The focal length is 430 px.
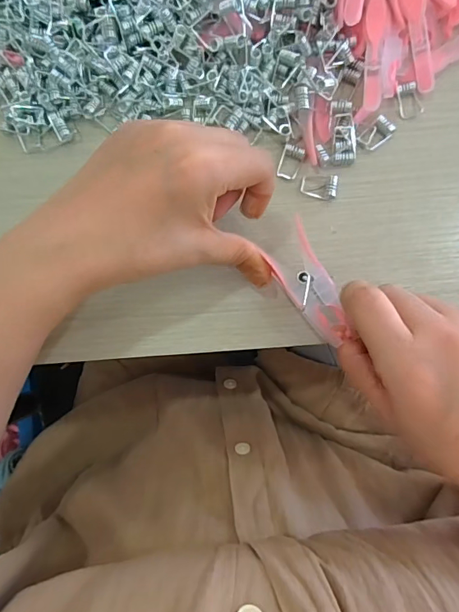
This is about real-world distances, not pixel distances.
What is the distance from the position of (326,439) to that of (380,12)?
30.2 cm

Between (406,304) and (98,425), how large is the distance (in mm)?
311

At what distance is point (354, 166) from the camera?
27.8cm

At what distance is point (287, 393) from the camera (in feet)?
1.192

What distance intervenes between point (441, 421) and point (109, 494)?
0.239 meters

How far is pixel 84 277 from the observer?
0.200 metres

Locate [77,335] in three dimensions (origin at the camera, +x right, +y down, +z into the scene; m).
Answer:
(-0.096, 0.019, 0.269)

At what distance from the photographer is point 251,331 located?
262 mm

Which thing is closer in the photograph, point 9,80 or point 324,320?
point 324,320

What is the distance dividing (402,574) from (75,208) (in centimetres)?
22.5

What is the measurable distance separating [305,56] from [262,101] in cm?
4.0

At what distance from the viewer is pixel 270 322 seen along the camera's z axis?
0.866 ft

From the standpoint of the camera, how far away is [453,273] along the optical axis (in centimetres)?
26.6

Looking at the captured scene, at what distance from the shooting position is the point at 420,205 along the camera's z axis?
272mm

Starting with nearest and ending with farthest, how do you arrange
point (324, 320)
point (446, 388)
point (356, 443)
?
point (446, 388) → point (324, 320) → point (356, 443)

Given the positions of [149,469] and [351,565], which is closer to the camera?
[351,565]

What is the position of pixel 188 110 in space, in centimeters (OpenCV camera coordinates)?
(-2.7, -12.9, 28.3)

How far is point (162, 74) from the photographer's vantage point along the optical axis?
0.915ft

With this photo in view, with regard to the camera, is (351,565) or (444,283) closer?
(351,565)

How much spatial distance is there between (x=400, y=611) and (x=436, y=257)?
0.191m

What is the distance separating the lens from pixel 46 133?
0.287 meters

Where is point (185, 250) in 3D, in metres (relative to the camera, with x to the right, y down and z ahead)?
(-0.022, -0.028, 0.217)

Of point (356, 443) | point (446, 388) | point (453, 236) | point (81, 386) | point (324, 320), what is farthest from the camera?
point (81, 386)
